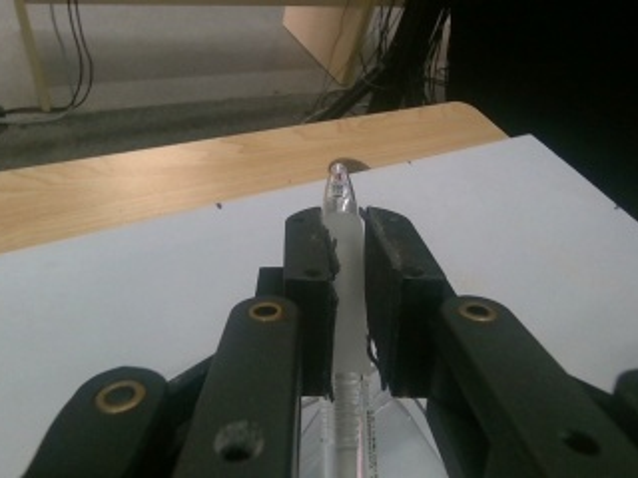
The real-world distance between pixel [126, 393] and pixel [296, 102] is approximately 68.7 in.
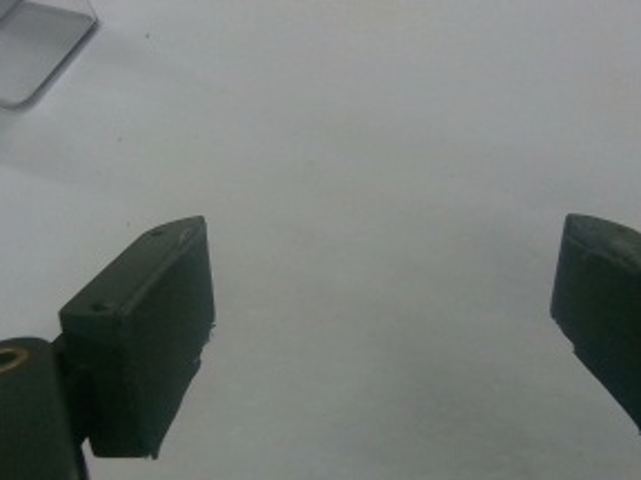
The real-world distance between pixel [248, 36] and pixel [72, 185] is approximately 3.7 in.
